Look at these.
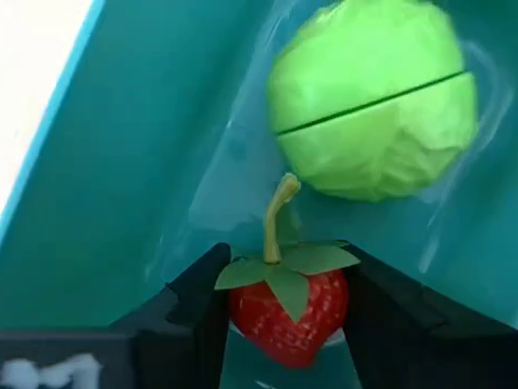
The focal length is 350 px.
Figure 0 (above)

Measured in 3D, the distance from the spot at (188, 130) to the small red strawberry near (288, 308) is 69 mm.
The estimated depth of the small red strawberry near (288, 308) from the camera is 78 mm.
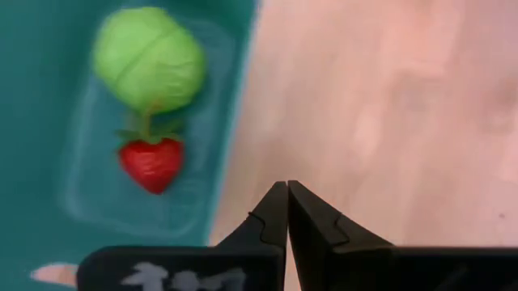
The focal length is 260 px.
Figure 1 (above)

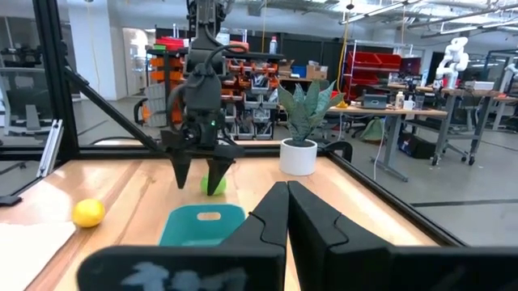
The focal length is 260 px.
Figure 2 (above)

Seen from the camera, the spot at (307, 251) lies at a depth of 73 mm.
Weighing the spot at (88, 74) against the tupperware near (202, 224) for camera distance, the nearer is the tupperware near (202, 224).
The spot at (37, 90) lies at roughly 2350 mm from the camera.
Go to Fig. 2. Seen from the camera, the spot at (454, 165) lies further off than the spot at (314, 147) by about 2656 mm.
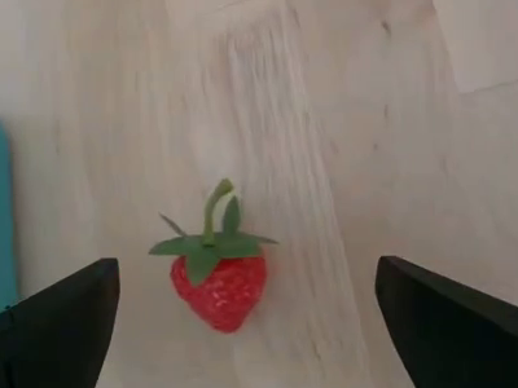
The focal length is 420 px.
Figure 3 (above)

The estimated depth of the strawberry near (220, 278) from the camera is 131 mm.
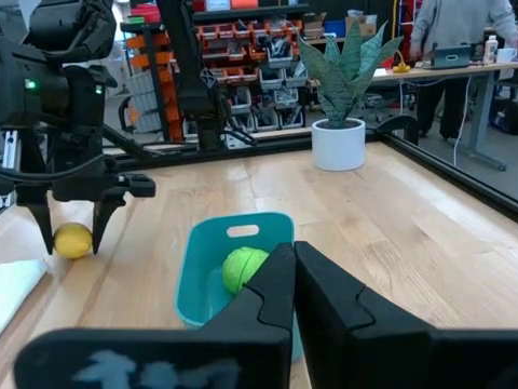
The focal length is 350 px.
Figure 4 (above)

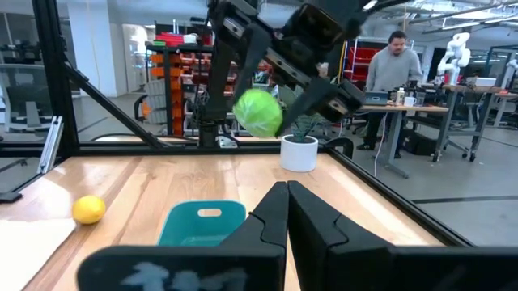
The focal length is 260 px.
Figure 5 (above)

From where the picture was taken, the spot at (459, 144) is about 3675 mm away.
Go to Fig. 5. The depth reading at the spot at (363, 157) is 3311 mm.
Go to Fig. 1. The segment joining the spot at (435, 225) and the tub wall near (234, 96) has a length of 149 mm.
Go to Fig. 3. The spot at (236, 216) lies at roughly 152 mm from the camera.
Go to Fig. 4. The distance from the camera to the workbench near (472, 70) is 2215 mm.
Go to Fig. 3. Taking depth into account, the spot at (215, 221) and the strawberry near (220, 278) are 29 mm apart.
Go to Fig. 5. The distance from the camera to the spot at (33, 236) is 359 mm.
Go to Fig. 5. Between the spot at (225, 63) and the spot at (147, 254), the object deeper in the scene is the spot at (225, 63).
